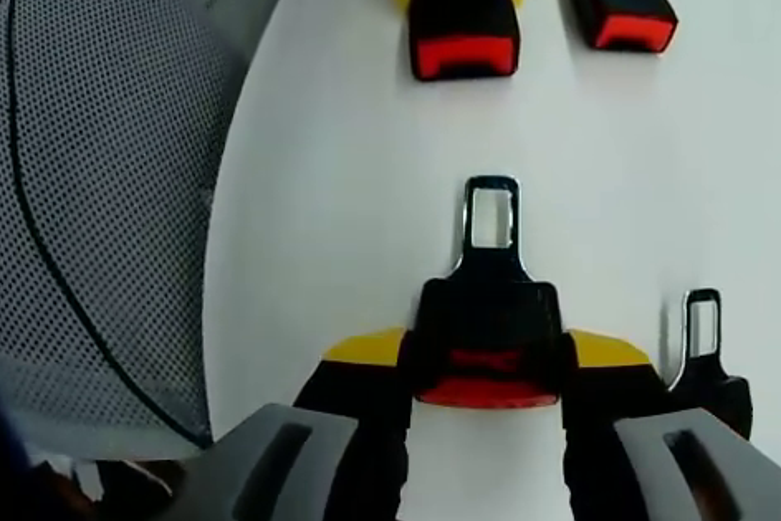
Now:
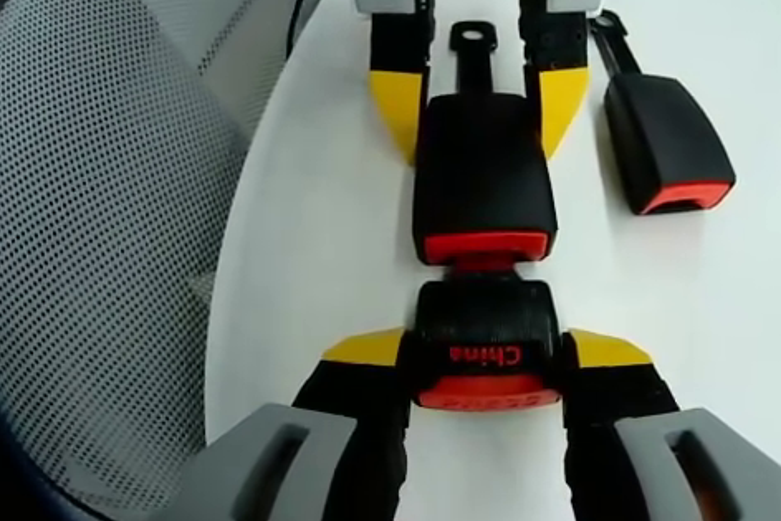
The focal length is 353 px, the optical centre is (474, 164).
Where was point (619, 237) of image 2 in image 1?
[578, 67]
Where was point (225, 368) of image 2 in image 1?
[234, 196]
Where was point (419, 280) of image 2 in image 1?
[410, 93]
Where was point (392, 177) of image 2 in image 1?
[389, 26]
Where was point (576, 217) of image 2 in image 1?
[543, 55]
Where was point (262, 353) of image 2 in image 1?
[269, 173]
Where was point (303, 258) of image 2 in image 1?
[312, 90]
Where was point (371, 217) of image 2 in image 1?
[371, 53]
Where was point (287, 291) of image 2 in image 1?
[296, 117]
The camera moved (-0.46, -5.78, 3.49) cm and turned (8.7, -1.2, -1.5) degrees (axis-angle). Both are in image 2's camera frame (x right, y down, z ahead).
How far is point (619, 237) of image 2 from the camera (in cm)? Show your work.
Match in image 1: (578, 67)
Lens distortion: too large to triangulate
Depth ≈ 15.1 cm
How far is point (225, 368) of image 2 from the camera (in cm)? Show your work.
Match in image 1: (234, 196)
Lens distortion: too large to triangulate
Depth ≈ 11.1 cm
